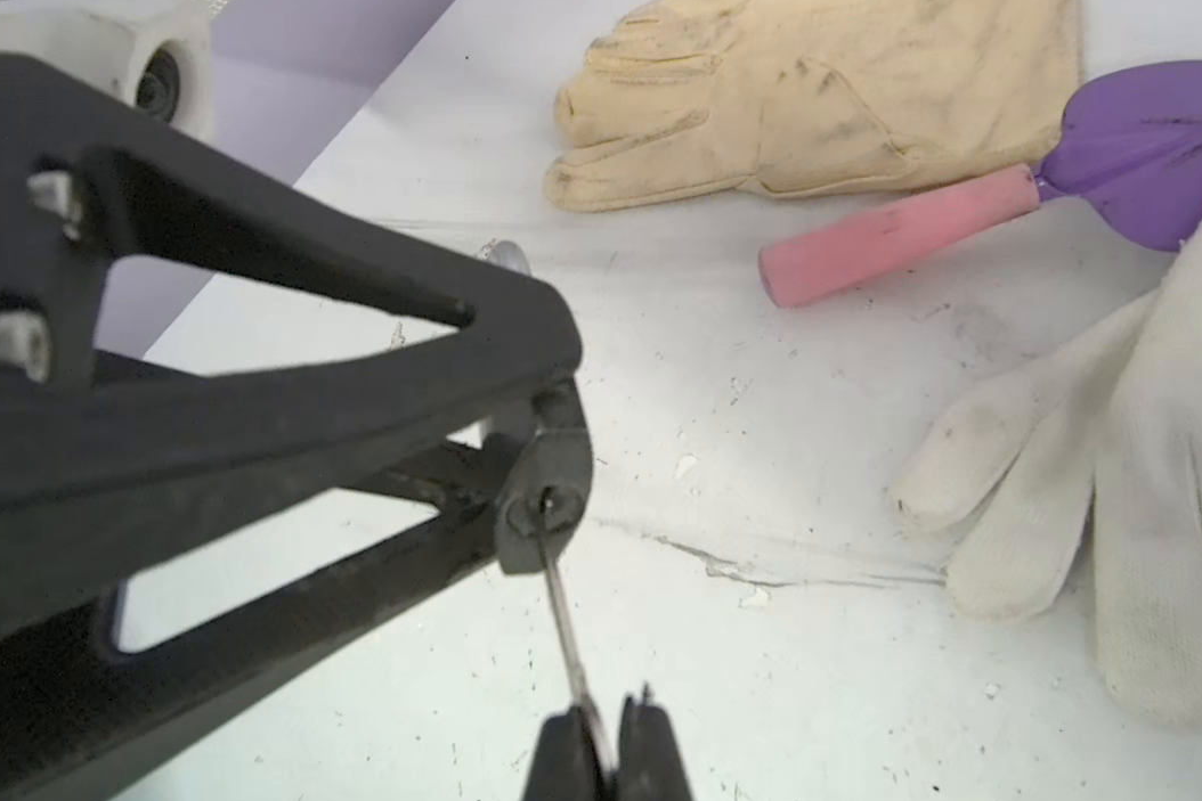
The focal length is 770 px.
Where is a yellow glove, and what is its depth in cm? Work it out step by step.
Pixel: (879, 73)
Opposite edges: (567, 140), (1079, 30)
Apparent size = √((1079 - 567)² + (140 - 30)²) = 524 px
Physical size ≈ 23.6 cm
Depth = focal length × physical size / apparent size = 770 × 23.6 / 524 = 34.7 cm
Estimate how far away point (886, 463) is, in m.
0.278
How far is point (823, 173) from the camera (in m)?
0.335
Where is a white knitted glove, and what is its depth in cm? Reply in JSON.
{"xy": [1138, 430], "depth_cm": 23.2}
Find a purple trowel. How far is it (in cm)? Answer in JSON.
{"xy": [1169, 125], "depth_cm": 26.5}
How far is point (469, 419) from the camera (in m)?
0.095
